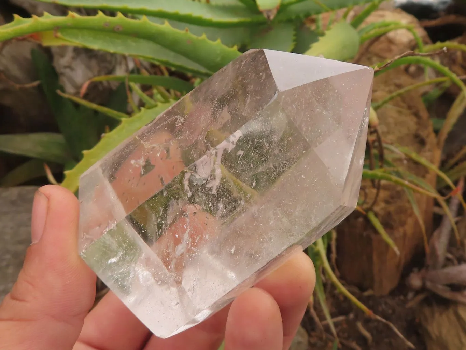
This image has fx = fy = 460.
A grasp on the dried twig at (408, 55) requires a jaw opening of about 0.3 centimeters.
